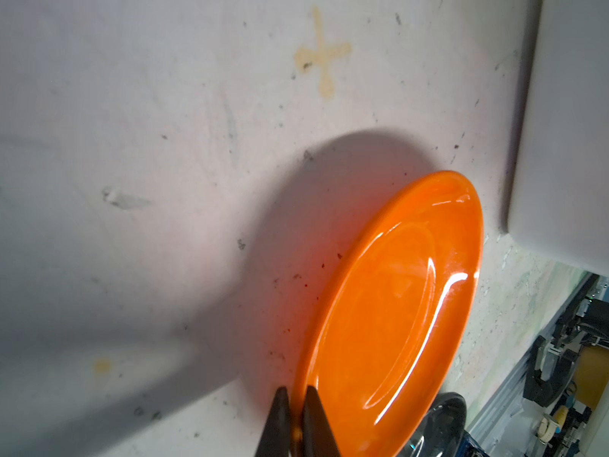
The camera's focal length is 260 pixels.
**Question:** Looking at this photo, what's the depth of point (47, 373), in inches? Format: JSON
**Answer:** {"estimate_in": 2.4}

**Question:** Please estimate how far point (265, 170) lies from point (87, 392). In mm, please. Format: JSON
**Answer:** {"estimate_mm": 79}

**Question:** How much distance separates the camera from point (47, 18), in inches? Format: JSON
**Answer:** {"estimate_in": 2.0}

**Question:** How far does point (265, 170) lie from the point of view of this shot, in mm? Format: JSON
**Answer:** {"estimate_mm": 83}

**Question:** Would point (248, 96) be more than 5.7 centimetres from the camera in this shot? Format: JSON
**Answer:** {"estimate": true}

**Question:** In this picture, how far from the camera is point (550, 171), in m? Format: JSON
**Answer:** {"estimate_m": 0.169}

